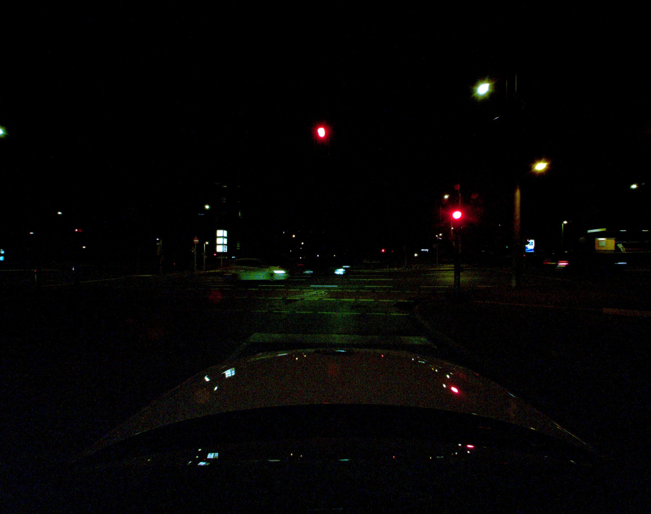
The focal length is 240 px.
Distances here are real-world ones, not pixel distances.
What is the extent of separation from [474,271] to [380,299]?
51.8 ft

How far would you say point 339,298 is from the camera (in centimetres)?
927

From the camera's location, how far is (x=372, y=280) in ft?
53.2

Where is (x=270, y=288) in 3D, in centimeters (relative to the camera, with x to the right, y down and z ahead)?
(-300, 165, 1232)

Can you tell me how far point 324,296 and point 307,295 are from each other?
0.69 metres

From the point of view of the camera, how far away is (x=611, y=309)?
19.9 ft

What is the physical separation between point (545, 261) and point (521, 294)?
42.1ft

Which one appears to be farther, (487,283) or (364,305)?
(487,283)

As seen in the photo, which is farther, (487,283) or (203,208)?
(203,208)

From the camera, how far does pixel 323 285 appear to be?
13513mm

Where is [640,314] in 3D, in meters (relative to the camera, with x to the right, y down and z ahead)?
(7.08, 1.33, 5.56)

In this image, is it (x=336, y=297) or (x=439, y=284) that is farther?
(x=439, y=284)

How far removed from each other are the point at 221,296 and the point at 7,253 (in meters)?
84.5

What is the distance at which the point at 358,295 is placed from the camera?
33.2 ft

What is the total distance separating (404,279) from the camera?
16823 mm

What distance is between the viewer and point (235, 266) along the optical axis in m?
15.8

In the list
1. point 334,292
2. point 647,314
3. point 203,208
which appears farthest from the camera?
point 203,208

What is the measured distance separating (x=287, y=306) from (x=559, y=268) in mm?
20124

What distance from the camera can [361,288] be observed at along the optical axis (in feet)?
41.2

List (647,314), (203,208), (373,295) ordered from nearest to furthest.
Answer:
(647,314) < (373,295) < (203,208)

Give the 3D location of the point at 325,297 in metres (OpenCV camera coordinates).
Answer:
(-0.20, 1.62, 9.48)

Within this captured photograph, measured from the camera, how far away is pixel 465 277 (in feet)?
56.3

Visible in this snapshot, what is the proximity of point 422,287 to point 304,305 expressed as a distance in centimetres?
736
